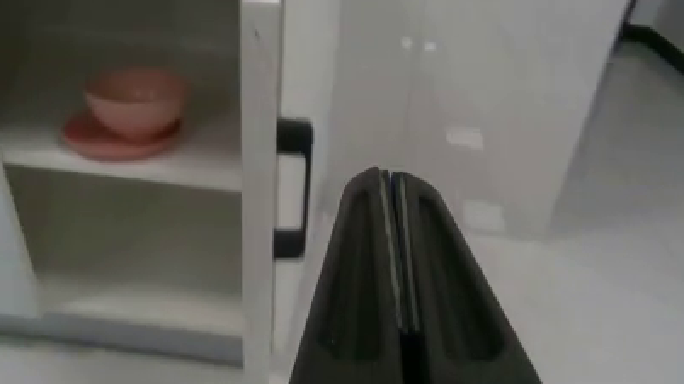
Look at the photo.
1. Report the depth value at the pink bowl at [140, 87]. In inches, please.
I'd estimate 34.1 inches.
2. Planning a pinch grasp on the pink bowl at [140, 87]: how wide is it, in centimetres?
I'd say 12.7 centimetres.
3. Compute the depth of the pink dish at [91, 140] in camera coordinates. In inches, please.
The pink dish at [91, 140] sits about 30.8 inches away.
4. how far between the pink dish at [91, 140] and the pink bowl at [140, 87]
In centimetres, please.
13.1 centimetres
